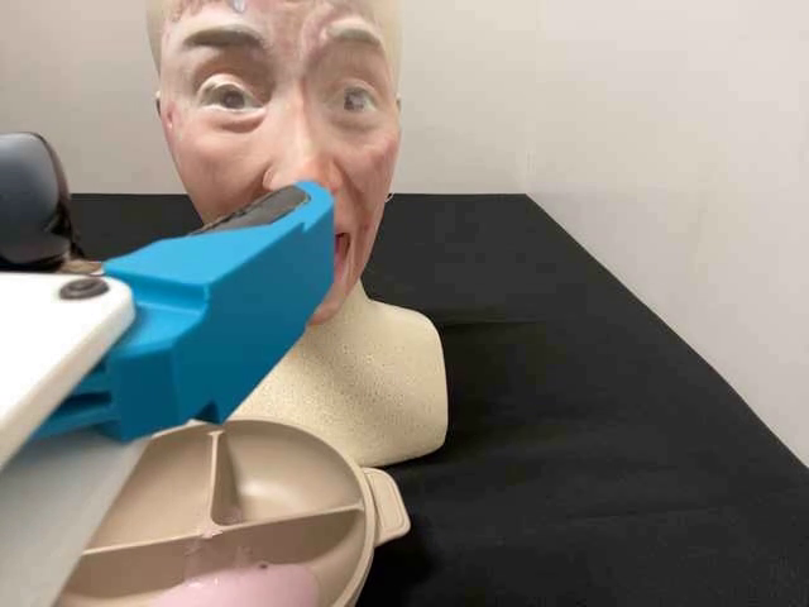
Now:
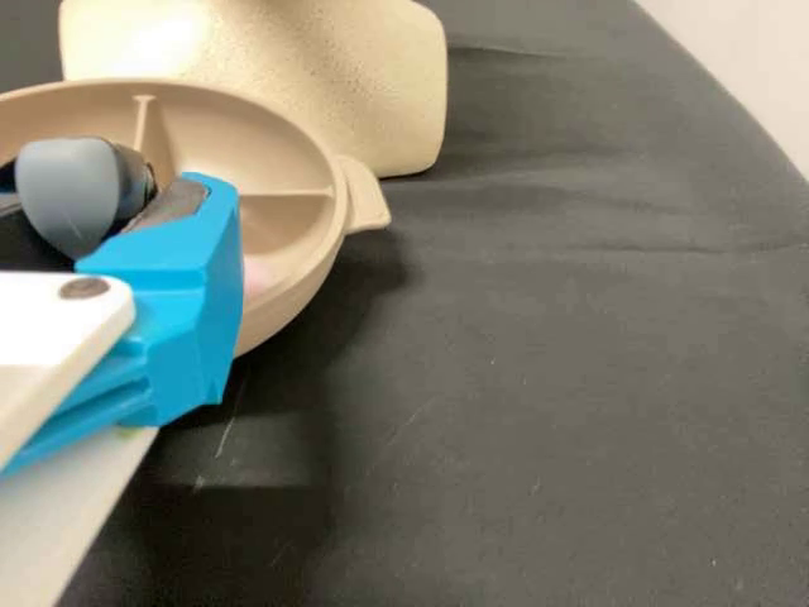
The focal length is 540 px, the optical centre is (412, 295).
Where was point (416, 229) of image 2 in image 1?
[434, 515]
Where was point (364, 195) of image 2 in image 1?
[388, 505]
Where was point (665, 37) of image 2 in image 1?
[626, 290]
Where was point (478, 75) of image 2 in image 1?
[474, 349]
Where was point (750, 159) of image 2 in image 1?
[717, 405]
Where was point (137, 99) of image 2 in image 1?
[211, 435]
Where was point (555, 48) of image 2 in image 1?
[535, 315]
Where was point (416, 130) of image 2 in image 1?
[426, 422]
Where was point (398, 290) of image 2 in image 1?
[423, 584]
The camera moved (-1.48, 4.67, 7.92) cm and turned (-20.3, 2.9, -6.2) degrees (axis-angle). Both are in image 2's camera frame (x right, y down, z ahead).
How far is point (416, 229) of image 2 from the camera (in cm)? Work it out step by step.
Match in image 1: (434, 515)
Lens distortion: small
With the camera's turn undone = (434, 515) rotated by (20.3, -2.9, 6.2) degrees = (394, 312)
Parallax in y = 312 - 229 = 83 px
Pixels from centre = 312 - 295 = 17 px
Depth = (focal length × move down - pixels from centre × move ahead) / parallax = (540 × 4.67 - 17 × 7.92) / 83 = (2521.8 - 134.64) / 83 = 2387.16 / 83 = 28.8 cm
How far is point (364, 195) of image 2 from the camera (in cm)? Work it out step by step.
Match in image 1: (388, 505)
Lens distortion: small
With the camera's turn undone = (388, 505) rotated by (20.3, -2.9, 6.2) degrees = (352, 300)
Parallax in y = 300 - 195 = 105 px
Pixels from centre = 300 - 295 = 5 px
Depth = (focal length × move down - pixels from centre × move ahead) / parallax = (540 × 4.67 - 5 × 7.92) / 105 = (2521.8 - 39.6) / 105 = 2482.2 / 105 = 23.6 cm
